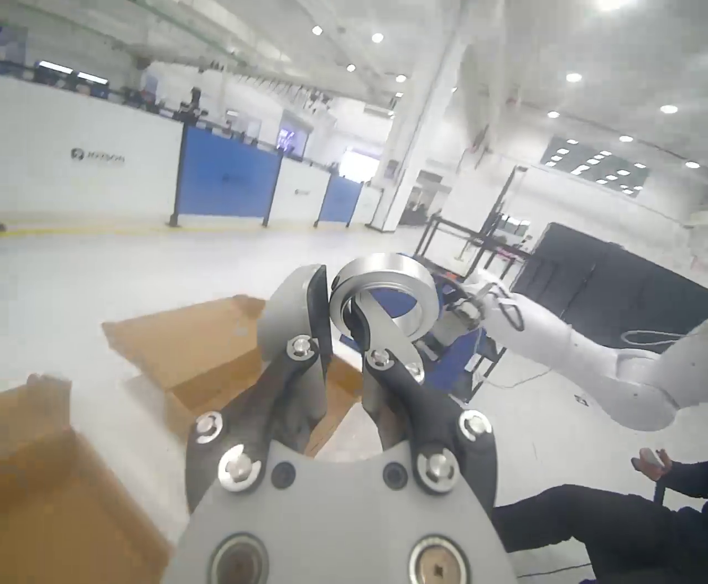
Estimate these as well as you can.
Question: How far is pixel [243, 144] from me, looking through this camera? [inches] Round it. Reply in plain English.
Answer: From the viewpoint of this photo, pixel [243, 144] is 129 inches away.

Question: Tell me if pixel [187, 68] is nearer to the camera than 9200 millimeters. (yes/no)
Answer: yes

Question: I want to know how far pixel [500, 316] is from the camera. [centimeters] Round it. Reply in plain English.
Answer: Pixel [500, 316] lies at roughly 44 centimeters from the camera.

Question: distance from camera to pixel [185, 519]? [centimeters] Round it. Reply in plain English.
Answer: Pixel [185, 519] has a depth from the camera of 31 centimeters.

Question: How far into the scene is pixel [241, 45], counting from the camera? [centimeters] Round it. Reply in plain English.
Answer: From the lens, pixel [241, 45] is about 502 centimeters away.

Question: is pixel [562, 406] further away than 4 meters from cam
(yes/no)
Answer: no

